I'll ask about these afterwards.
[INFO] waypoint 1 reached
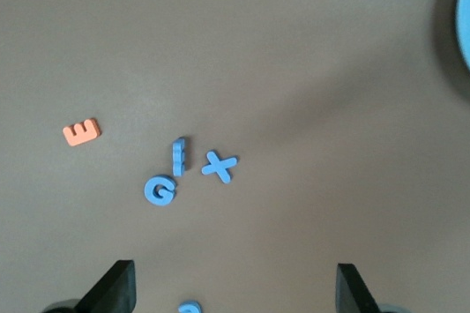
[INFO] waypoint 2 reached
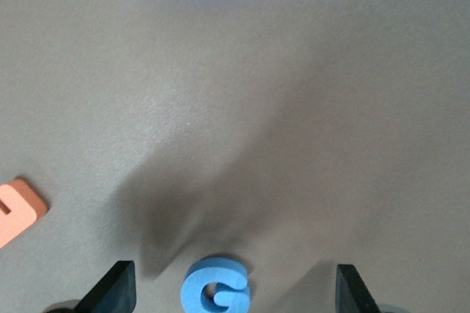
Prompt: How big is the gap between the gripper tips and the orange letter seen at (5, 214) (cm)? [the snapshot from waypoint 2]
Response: The gap from the gripper tips to the orange letter seen at (5, 214) is around 10.5 centimeters.

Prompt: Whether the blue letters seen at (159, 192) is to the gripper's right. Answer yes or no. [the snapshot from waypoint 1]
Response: No

